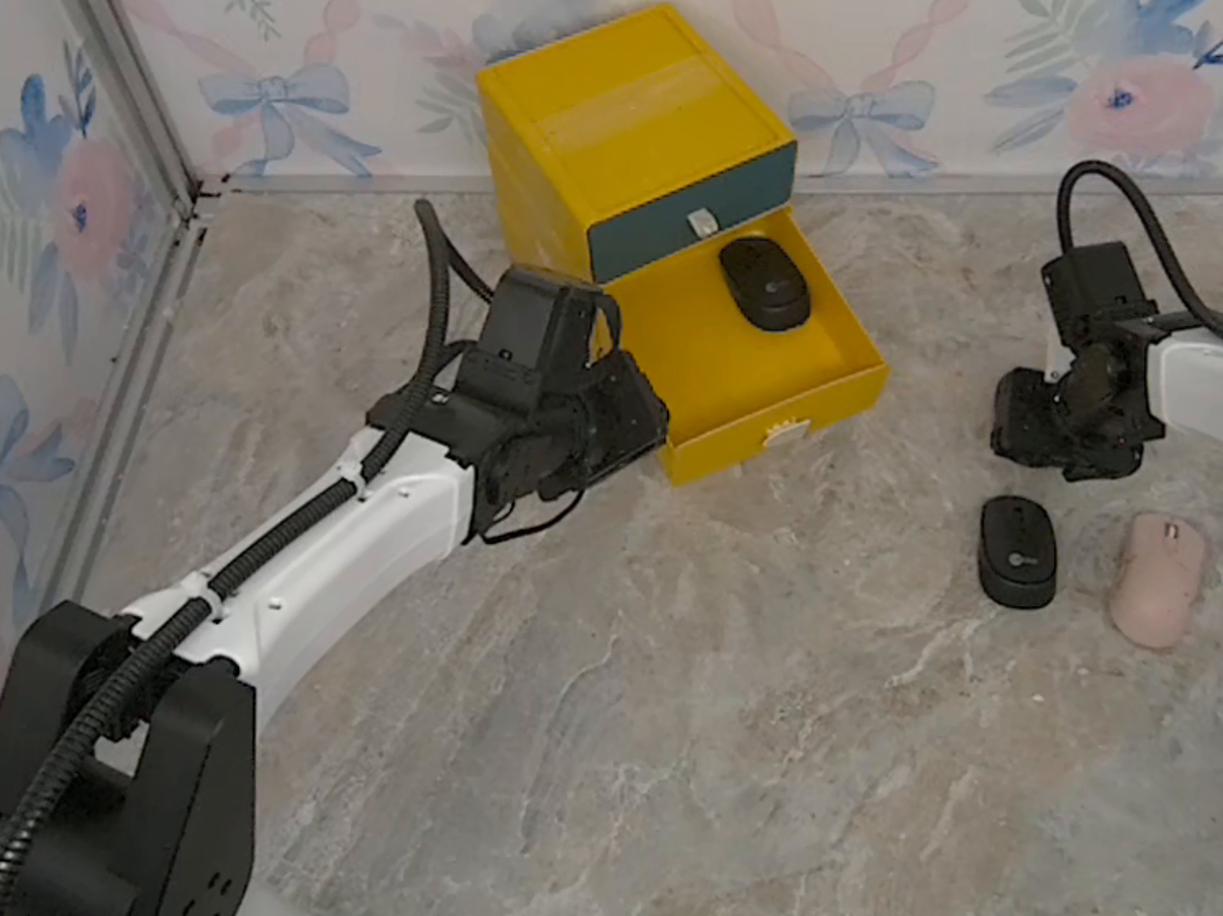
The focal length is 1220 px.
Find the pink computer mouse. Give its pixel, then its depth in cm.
(1154, 580), 94.2 cm
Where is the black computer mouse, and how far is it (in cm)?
(1018, 535), 97.8 cm
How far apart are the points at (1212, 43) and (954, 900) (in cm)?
79.4
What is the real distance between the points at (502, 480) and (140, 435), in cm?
58.2
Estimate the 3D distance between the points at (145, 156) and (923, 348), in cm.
77.2
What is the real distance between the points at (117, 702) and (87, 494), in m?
0.721
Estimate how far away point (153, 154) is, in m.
1.199
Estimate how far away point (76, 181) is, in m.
1.078
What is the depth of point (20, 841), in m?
0.388
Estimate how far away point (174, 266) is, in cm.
122.4
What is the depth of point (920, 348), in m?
1.116
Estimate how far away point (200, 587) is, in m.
0.478
